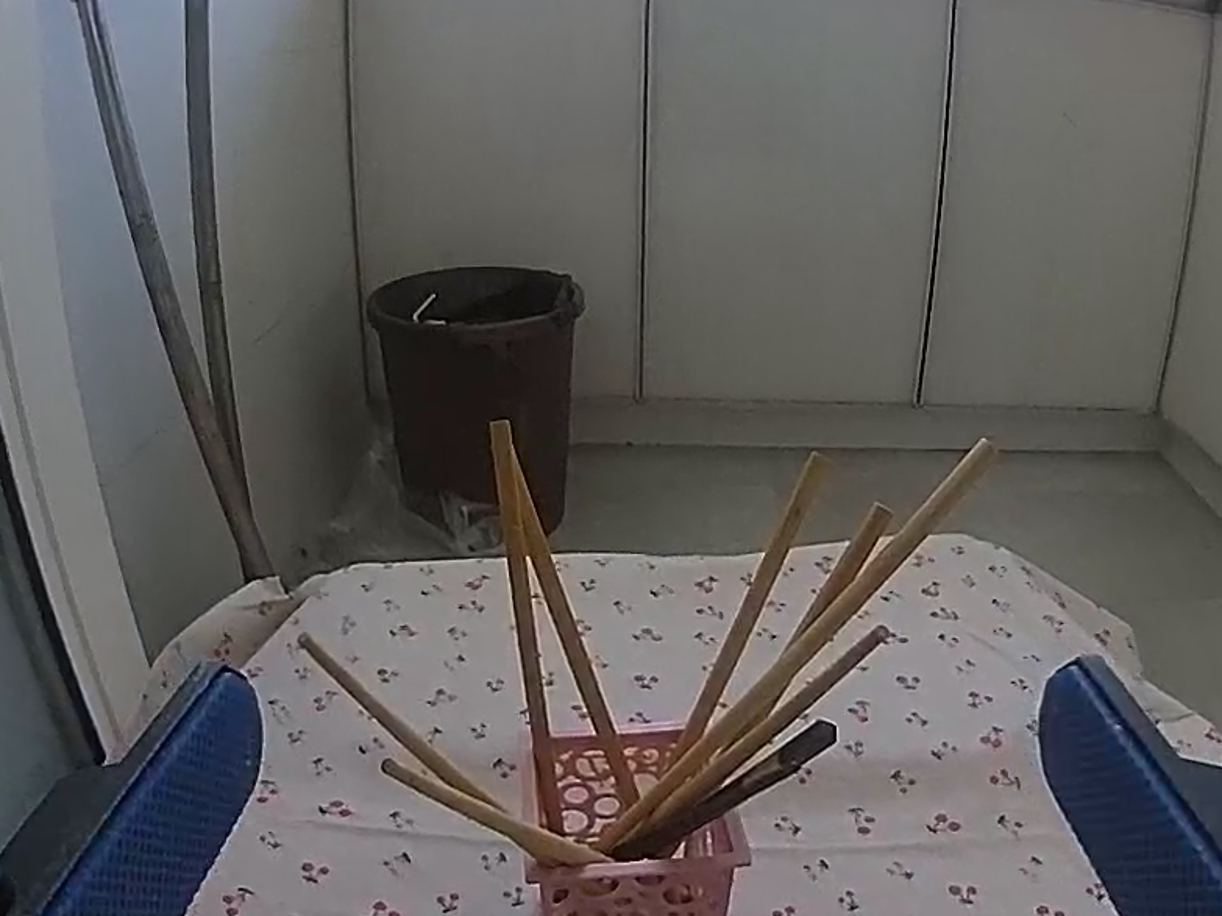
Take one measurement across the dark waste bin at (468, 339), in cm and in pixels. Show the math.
Physical size ≈ 21.7 cm
Edges: (386, 386), (569, 403)
Apparent size = √((569 − 386)² + (403 − 386)²) = 184 px
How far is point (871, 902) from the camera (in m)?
0.392
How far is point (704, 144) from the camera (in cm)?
123.2
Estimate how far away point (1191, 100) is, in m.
1.184
